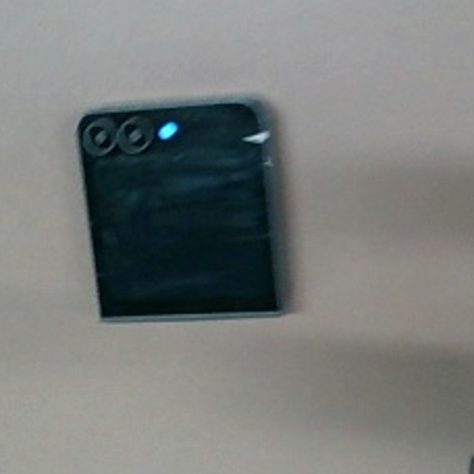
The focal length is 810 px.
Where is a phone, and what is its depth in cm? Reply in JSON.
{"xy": [177, 175], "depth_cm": 30.6}
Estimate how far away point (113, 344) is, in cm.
32.6
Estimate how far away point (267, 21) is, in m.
0.294
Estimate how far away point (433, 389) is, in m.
0.313
